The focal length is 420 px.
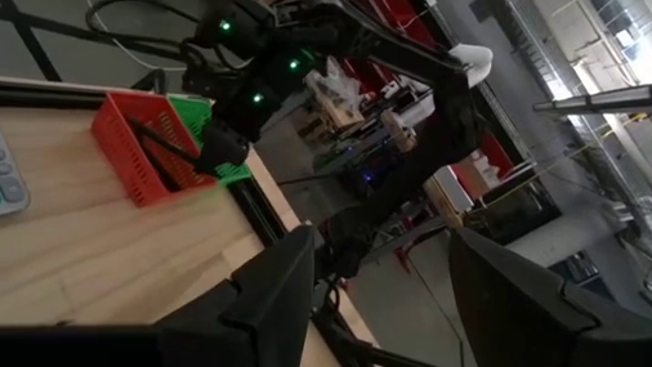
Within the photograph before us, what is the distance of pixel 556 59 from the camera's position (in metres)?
3.926

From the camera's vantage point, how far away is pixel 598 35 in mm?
3469

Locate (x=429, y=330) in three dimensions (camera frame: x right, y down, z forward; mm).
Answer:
(1048, 1478, 4172)

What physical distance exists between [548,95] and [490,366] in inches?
187.83

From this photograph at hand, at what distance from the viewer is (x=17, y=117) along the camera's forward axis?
0.458 metres

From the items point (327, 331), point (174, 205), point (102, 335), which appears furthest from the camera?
point (327, 331)

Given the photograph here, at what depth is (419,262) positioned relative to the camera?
16.705 feet

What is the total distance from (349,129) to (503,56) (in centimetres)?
269.9

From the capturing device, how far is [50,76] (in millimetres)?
1741

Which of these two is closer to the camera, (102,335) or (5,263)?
(102,335)

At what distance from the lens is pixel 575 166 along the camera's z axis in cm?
436.5

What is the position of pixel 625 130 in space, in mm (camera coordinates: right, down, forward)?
(2771, -488, 3675)

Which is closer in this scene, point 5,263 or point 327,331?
point 5,263

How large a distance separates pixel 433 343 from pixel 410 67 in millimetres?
4085

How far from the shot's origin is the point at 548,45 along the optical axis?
3.956 meters

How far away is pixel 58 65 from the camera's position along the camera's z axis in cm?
181.4

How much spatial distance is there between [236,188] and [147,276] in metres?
0.281

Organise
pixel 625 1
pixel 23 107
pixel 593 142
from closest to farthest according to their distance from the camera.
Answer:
pixel 23 107 → pixel 625 1 → pixel 593 142

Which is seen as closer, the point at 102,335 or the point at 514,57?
the point at 102,335

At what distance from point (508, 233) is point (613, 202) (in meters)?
1.136

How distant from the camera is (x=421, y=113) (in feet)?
7.493

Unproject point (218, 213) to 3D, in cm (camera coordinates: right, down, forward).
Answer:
(-17.1, 4.7, 68.0)

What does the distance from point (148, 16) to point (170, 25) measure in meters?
0.213
